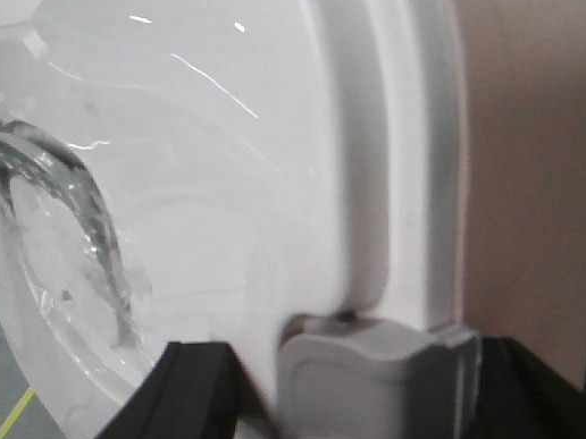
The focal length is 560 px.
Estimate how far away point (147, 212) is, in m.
0.135
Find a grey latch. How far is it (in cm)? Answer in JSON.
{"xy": [377, 399], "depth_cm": 8.1}
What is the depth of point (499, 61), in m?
0.085
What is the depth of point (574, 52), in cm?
9.8
